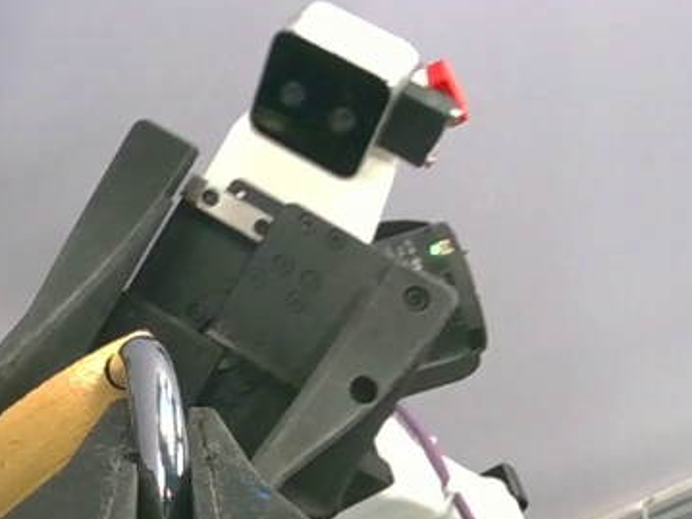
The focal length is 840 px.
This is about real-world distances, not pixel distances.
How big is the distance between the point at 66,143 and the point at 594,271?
48.0 centimetres

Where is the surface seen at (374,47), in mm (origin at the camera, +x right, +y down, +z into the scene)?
(7, -65, 271)

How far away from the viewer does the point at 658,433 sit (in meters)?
0.80

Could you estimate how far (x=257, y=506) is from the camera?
92 mm

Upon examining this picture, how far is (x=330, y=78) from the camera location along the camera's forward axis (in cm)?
26.8

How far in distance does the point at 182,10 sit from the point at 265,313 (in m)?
0.52

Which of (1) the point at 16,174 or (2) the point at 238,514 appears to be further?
(1) the point at 16,174

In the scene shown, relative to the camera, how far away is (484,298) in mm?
769

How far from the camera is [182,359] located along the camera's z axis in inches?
10.17

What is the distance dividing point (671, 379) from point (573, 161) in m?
0.21

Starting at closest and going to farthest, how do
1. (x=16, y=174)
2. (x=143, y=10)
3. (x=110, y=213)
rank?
(x=110, y=213)
(x=143, y=10)
(x=16, y=174)

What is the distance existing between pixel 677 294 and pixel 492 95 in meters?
0.23

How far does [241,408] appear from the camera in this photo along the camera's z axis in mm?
260

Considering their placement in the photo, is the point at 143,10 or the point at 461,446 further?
the point at 461,446

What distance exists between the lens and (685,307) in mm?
755

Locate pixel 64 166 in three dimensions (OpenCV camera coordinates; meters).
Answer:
(-0.267, -0.089, 0.769)

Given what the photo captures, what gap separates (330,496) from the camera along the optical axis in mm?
249

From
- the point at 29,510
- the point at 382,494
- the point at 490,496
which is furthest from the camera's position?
the point at 490,496

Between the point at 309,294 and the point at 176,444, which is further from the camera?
the point at 309,294

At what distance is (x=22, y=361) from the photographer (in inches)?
7.71

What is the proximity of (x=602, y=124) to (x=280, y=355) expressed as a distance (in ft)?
1.70

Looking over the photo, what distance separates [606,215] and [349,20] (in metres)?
0.50

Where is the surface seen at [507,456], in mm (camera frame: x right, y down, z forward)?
(149, 187, 819)
